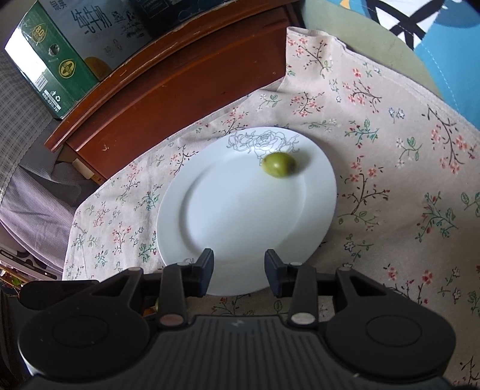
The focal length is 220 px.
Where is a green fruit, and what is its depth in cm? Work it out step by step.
Pixel: (279, 164)
Endpoints: (279, 152), (279, 177)
Apparent size = 177 - 152 = 25 px
Real size ≈ 2.6 cm
Depth = focal length * real size / apparent size = 220 * 2.6 / 25 = 22.9 cm
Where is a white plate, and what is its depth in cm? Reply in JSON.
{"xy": [220, 203], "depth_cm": 24.9}
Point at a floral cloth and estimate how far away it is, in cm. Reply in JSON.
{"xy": [402, 153], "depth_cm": 17.1}
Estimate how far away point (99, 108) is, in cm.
28.4
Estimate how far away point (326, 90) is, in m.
0.265
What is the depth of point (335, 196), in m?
0.184
